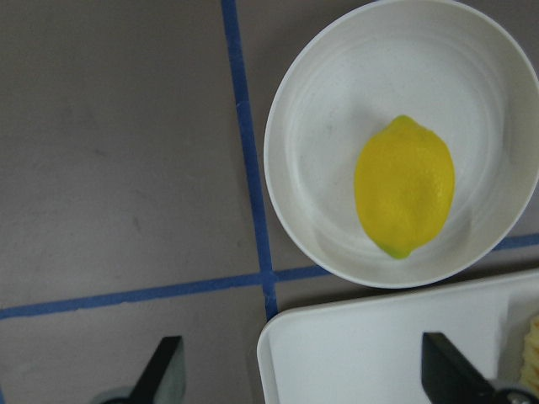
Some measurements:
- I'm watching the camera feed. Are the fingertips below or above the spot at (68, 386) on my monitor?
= Above.
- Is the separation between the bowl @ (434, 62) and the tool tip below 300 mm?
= Yes.
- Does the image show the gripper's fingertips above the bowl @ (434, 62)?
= No.
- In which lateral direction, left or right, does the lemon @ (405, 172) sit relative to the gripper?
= right
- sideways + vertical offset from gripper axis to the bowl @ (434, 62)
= Right 103 mm and up 142 mm.
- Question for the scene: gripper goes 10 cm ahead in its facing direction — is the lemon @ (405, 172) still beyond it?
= No.
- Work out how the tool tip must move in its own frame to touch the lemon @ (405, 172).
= Right 68 mm, up 67 mm and forward 83 mm.
